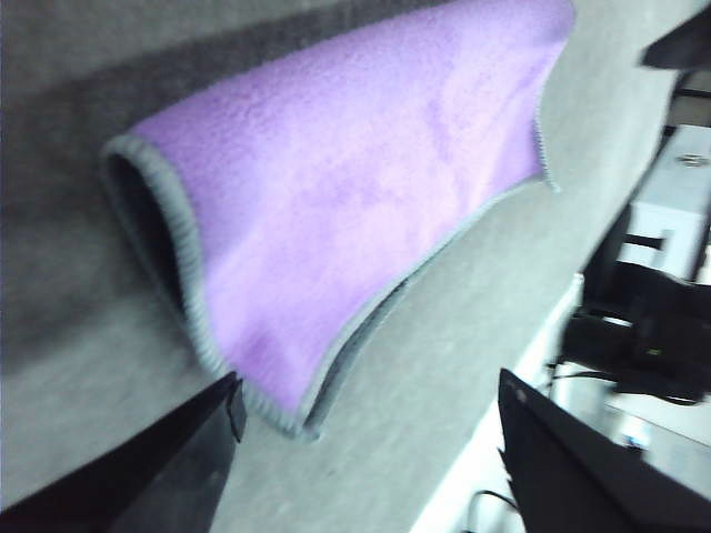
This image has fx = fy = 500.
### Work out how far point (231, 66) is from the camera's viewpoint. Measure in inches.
I'd say 5 in.

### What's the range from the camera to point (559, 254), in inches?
Around 19 in.

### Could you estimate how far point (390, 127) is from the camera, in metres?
Looks like 0.18 m.

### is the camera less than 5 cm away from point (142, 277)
no

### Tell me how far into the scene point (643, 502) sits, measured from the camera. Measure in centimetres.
Approximately 7 cm.

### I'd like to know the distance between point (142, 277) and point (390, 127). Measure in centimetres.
I'd say 10 cm.

